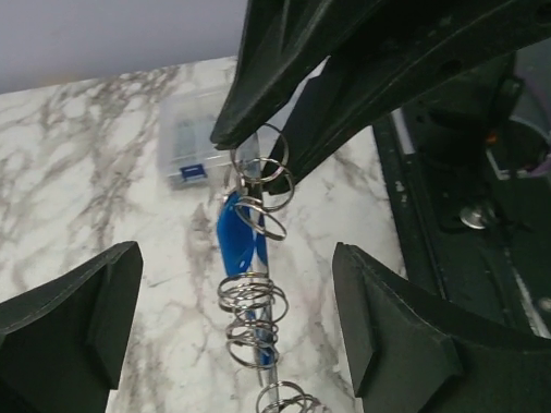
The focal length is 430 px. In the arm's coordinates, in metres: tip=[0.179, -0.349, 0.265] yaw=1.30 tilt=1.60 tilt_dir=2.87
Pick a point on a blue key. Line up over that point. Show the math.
Blue key: pixel (240, 241)
Going straight down, the gripper lands at: (252, 293)
Gap right in the picture ≈ -0.002 m
Gap up in the picture ≈ 0.015 m
Picture right, in the arm's axes = (cos(yaw), sin(yaw)) = (cos(1.30), sin(1.30)) = (0.267, 0.964)
Picture up, in the arm's axes = (-sin(yaw), cos(yaw)) = (-0.964, 0.267)
Move = gap right × picture right + gap up × picture up = -0.002 × (0.267, 0.964) + 0.015 × (-0.964, 0.267) = (-0.015, 0.002) m
Goal = tip + move = (0.179, -0.349) + (-0.015, 0.002) = (0.164, -0.347) m
Length of the move = √((-0.015)² + 0.002²) = 0.015 m
Already lined up (within 0.02 m)? 0.015 < 0.02, so yes
